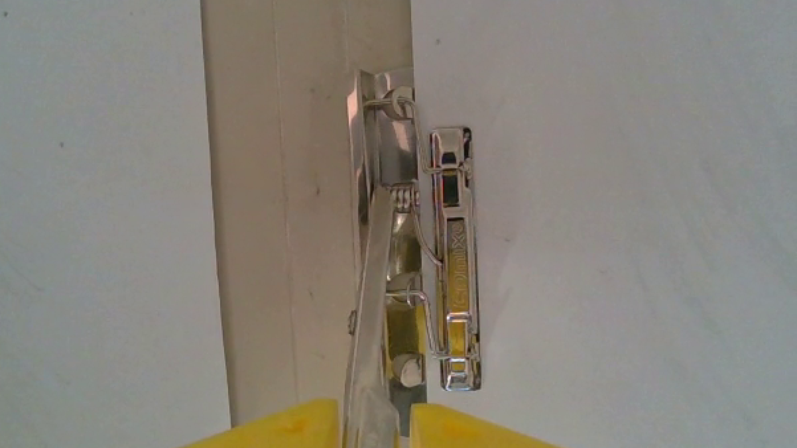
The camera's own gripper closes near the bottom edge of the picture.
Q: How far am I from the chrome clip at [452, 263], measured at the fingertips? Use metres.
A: 0.056m
